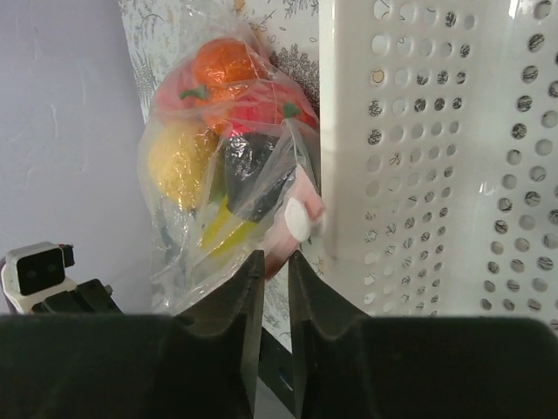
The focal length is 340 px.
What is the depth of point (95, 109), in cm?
63.8
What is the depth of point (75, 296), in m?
0.33
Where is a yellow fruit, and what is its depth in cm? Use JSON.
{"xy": [180, 153], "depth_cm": 29.2}
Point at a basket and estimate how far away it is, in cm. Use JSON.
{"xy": [438, 95], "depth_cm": 15.0}
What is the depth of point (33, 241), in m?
0.64
